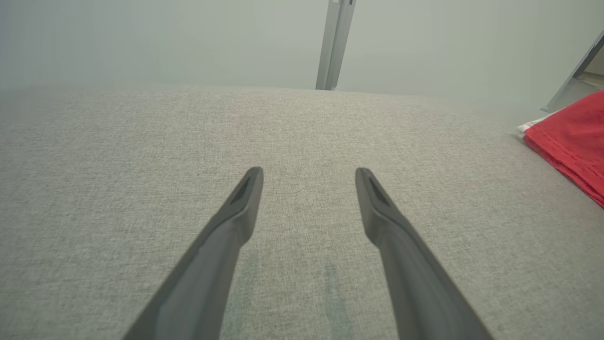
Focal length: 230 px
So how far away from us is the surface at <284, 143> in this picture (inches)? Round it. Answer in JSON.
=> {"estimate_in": 9}
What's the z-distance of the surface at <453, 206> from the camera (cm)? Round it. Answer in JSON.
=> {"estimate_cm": 19}
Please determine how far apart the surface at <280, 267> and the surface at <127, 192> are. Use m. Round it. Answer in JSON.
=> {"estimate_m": 0.12}
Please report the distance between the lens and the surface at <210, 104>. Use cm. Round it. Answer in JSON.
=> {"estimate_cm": 28}
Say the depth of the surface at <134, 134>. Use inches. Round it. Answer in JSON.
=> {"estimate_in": 8}
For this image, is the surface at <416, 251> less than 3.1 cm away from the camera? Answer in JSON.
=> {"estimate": false}
